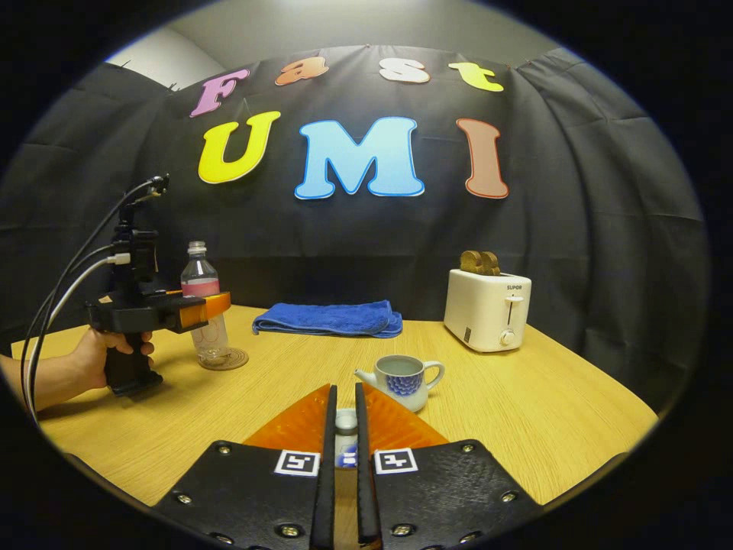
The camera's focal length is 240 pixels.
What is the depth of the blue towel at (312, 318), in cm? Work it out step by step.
Real size ≈ 34.5 cm
Endpoints: (255, 318), (401, 318)
Apparent size = 401 - 255 = 146 px
Depth = focal length × real size / apparent size = 240 × 34.5 / 146 = 56.7 cm
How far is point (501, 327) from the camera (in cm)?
37.8
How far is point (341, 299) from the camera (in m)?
0.669
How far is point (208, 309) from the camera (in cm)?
27.5
